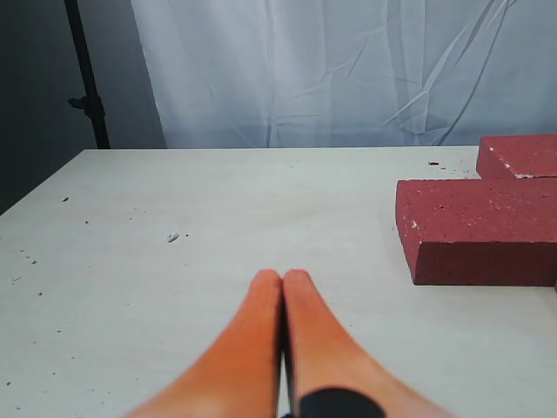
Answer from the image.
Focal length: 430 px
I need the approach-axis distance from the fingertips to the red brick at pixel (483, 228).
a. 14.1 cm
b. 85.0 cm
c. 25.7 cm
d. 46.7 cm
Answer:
c.
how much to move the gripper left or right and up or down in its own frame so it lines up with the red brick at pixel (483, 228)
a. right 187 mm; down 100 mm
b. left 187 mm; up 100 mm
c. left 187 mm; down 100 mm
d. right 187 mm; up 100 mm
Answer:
a.
